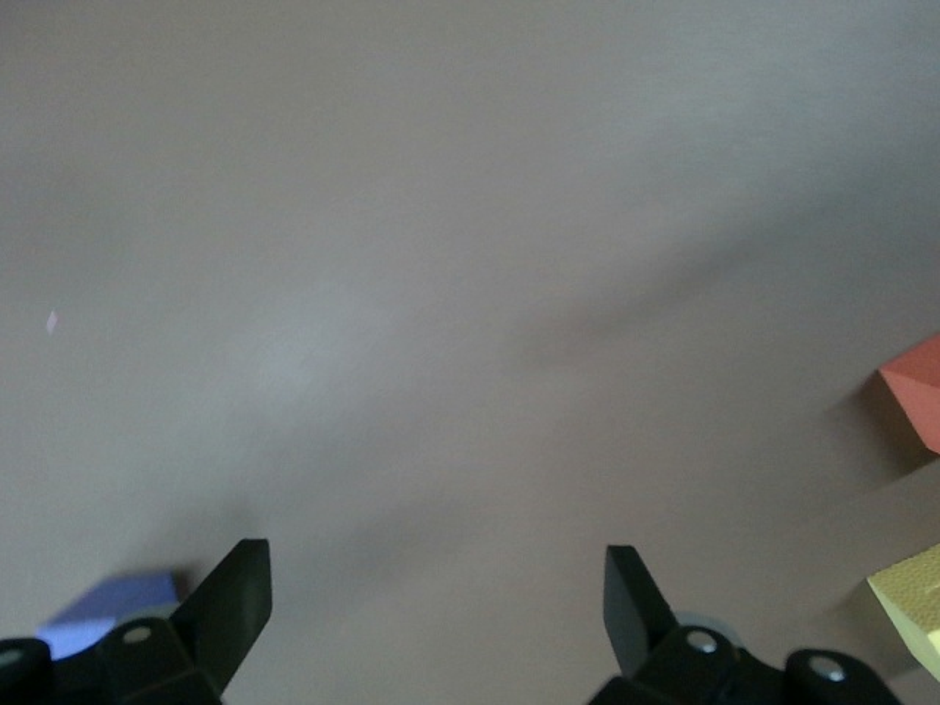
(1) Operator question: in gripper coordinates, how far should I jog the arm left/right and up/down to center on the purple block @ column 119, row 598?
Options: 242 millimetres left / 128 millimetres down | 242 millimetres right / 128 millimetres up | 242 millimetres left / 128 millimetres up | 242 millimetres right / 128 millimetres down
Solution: 242 millimetres left / 128 millimetres down
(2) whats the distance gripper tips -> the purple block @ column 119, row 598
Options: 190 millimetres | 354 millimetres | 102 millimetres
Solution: 354 millimetres
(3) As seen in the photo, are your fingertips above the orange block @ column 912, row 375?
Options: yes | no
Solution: no
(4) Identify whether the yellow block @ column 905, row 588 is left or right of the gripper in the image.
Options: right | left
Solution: right
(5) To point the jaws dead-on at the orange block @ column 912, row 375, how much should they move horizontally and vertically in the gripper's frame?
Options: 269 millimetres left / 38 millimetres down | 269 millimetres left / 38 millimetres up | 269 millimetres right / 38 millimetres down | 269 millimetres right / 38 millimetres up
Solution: 269 millimetres right / 38 millimetres up
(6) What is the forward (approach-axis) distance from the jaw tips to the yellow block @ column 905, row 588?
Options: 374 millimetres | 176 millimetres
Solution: 176 millimetres
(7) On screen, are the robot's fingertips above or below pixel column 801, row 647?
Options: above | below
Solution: above
